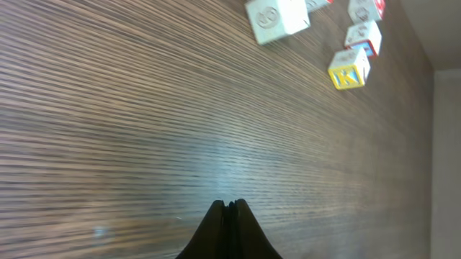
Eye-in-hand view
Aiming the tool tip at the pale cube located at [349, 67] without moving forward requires 5 in to the right and 1 in up.
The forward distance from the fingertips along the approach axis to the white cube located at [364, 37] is 8 in.
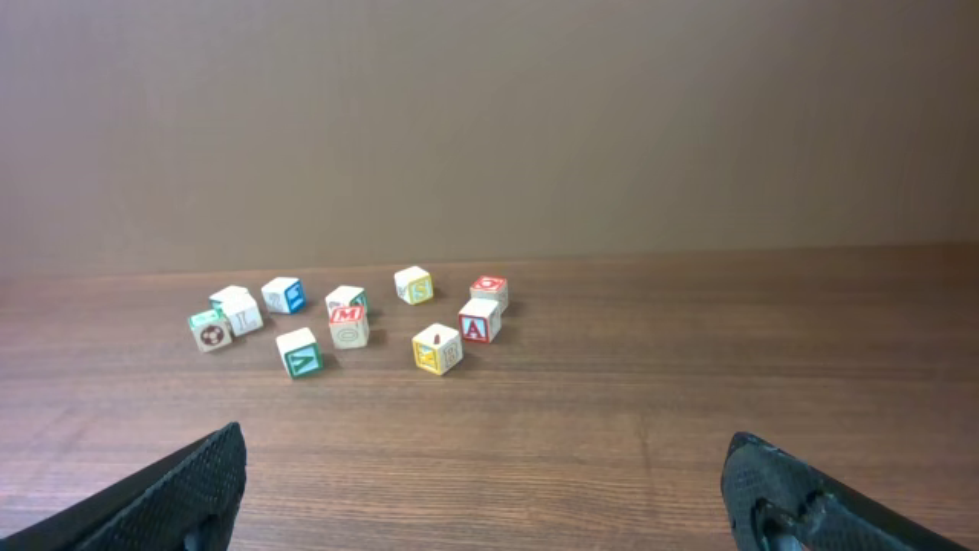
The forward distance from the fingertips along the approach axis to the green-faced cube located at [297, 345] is 12 in.
